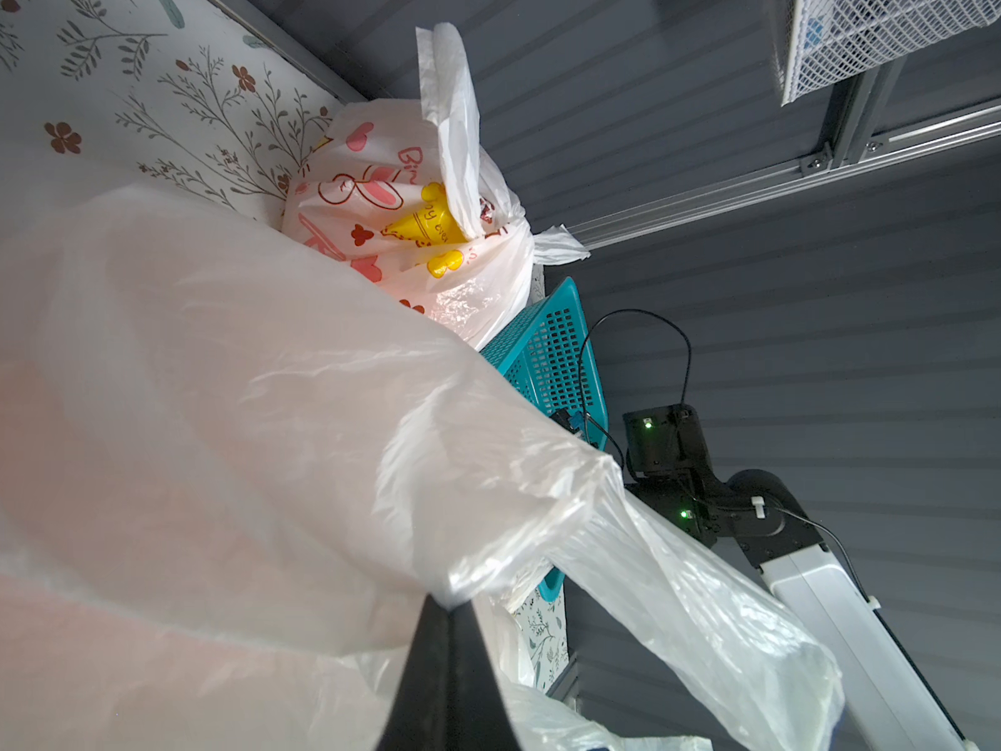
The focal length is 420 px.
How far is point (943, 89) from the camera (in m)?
0.494
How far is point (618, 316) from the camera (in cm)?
77.5
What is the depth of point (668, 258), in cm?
73.4
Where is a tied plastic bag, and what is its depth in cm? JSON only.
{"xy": [405, 204], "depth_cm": 32.4}
